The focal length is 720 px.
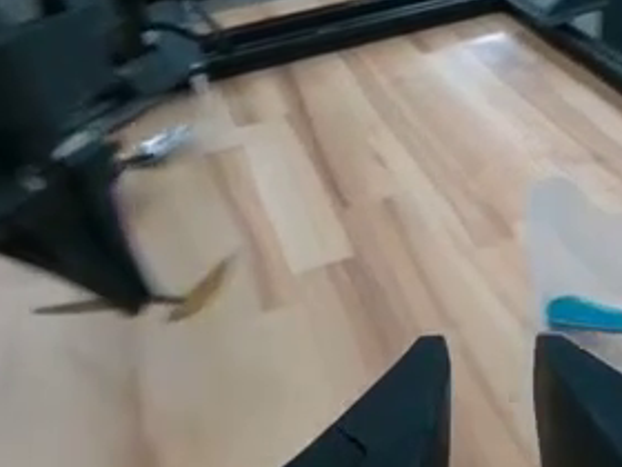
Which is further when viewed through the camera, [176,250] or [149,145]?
[149,145]

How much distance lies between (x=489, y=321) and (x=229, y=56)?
16.24 inches

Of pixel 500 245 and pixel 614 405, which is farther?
pixel 500 245

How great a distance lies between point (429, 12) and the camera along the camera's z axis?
714 millimetres

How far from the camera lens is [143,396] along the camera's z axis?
15.34 inches

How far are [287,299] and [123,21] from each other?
1.129 ft

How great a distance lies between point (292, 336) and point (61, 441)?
123 millimetres

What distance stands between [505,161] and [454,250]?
106mm

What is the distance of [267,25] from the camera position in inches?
28.90

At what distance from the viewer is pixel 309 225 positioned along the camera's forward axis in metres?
0.48

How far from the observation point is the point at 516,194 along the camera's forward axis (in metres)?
0.47

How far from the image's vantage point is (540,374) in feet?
0.33

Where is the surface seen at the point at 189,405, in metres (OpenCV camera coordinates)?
(-0.059, 0.087, 0.377)

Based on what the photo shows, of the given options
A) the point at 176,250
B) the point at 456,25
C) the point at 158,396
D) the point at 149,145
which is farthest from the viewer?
the point at 456,25

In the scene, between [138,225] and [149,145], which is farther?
[149,145]

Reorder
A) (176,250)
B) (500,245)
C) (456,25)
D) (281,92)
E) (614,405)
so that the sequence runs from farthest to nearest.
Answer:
(456,25)
(281,92)
(176,250)
(500,245)
(614,405)

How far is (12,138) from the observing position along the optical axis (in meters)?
0.31

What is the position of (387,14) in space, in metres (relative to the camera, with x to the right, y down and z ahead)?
(0.079, -0.219, 0.719)

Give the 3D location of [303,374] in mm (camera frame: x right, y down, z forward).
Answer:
(-2, 73, 379)

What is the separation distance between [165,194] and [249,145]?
79mm

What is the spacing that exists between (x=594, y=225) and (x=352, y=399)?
0.19 metres

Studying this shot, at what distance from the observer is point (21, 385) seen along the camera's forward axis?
41.4 cm

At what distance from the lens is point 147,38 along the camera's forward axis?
2.237 ft
